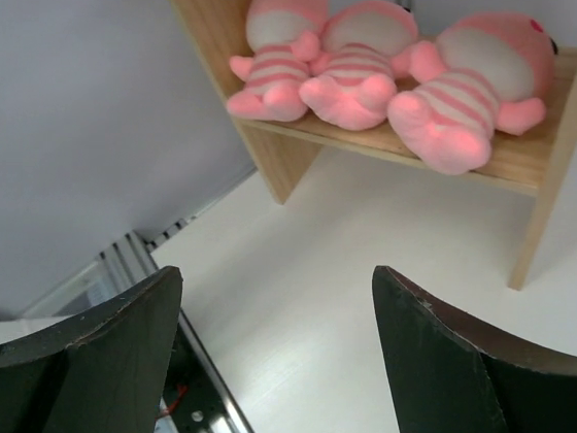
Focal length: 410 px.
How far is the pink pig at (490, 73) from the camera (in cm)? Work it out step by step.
Real size ≈ 16.3 cm
Opposite edges: (403, 140), (544, 33)
Apparent size = sqrt((544 - 403)^2 + (140 - 33)^2) = 177 px
Distance from the camera = focal length * real size / apparent size = 410 * 16.3 / 177 = 37.8 cm
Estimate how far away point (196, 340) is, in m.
0.618
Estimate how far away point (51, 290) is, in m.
0.758
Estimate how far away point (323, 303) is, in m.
0.591
